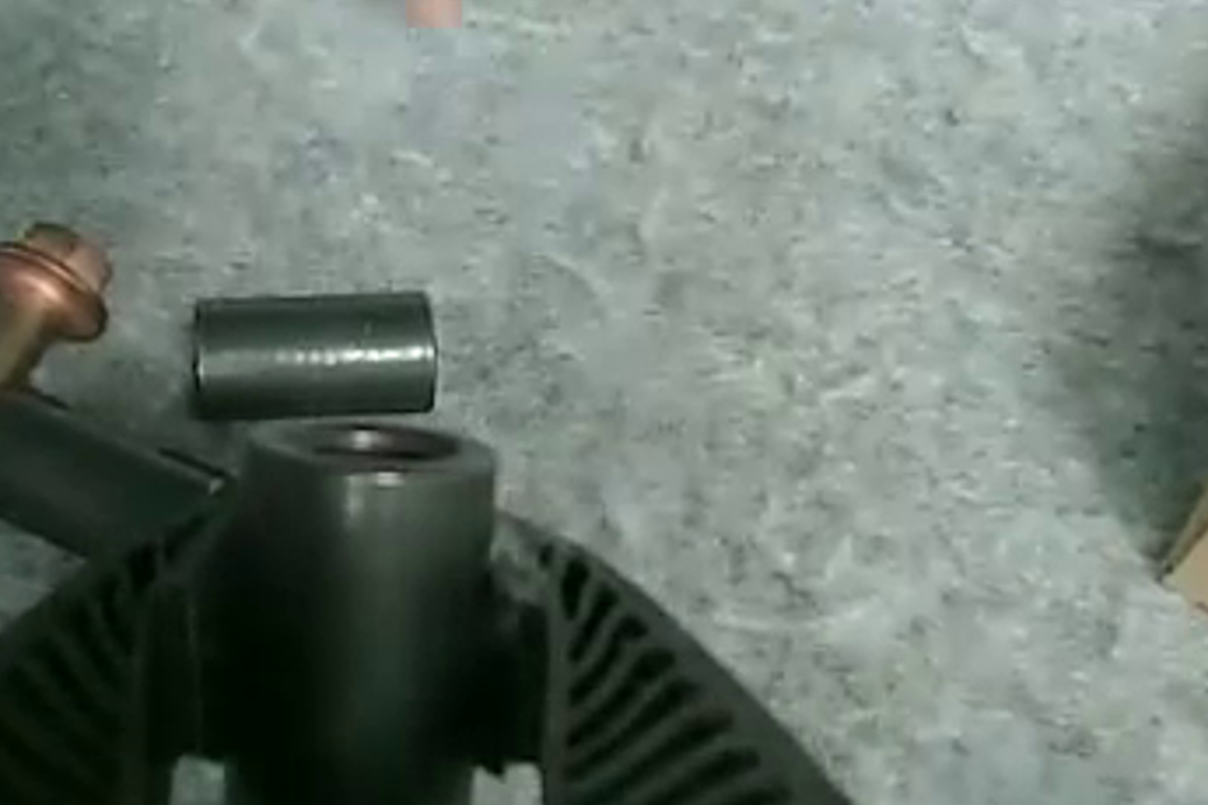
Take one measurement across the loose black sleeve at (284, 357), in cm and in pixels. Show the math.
Real size ≈ 3.5 cm
Endpoints: (192, 361), (437, 352)
Size in the image = √((437 − 192)² + (361 − 352)²) = 245 px
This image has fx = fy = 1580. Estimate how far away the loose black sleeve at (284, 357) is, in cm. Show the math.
Depth = focal length × real size ÷ size in the image = 1580 × 3.5 ÷ 245 = 22.6 cm
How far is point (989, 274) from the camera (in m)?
0.258
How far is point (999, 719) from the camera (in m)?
0.206
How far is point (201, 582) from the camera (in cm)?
11.8
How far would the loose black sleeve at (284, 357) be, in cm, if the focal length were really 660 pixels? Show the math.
Depth = focal length × real size ÷ size in the image = 660 × 3.5 ÷ 245 = 9.4 cm
